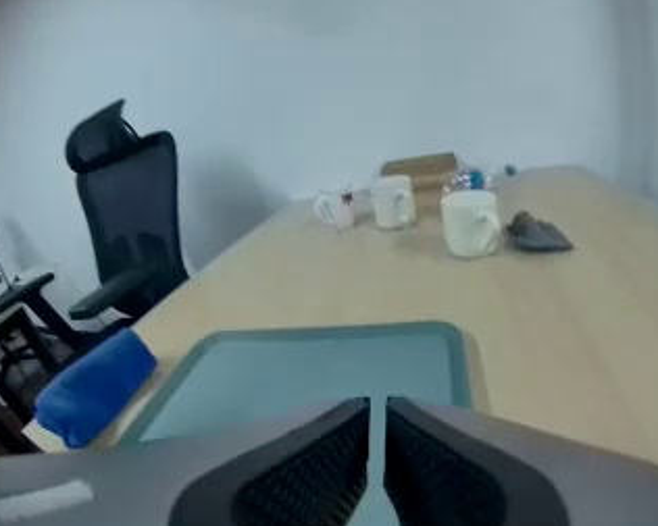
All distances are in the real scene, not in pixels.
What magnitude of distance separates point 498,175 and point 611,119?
42.4 cm

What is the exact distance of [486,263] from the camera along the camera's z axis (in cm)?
42.1

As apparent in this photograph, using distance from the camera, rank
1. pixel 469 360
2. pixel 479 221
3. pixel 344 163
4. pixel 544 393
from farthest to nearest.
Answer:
pixel 344 163 > pixel 479 221 > pixel 469 360 > pixel 544 393

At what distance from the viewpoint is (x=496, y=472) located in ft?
0.20

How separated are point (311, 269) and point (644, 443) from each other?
1.660 ft

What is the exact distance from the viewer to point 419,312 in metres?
0.36

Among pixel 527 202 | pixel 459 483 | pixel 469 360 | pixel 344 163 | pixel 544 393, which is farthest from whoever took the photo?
pixel 344 163

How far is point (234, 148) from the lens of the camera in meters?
1.10

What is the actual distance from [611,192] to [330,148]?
2.706ft

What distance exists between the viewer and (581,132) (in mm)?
720

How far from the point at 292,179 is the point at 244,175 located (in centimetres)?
18.7

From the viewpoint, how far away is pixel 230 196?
117.8 centimetres

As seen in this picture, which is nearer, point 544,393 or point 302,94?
point 544,393

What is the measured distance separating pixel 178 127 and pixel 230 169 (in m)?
0.28

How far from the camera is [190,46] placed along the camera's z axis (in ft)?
3.21

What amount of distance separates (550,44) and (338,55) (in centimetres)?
64.8

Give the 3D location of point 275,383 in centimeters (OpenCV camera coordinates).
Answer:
(-5.8, 12.7, 32.5)

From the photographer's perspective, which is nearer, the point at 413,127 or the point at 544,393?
the point at 544,393

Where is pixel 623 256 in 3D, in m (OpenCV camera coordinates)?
(0.406, -0.005, 0.320)

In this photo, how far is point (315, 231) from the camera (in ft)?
2.47

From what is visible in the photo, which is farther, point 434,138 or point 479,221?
point 434,138

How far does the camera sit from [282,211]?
1041 millimetres

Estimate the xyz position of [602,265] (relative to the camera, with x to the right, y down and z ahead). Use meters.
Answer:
(0.363, 0.006, 0.323)
